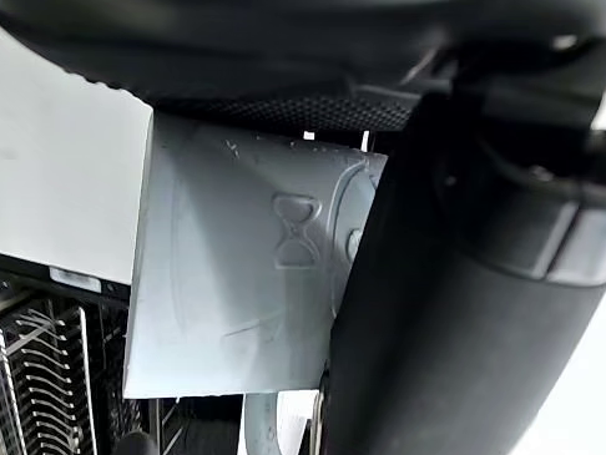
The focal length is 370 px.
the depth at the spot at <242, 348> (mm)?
82 mm.
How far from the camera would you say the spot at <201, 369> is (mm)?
81 mm.
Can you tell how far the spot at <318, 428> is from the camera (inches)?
3.0 in.
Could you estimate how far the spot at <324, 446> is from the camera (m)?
0.072 m.
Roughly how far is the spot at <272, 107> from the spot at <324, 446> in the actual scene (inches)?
2.6 in.
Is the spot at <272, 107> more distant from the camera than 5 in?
No.
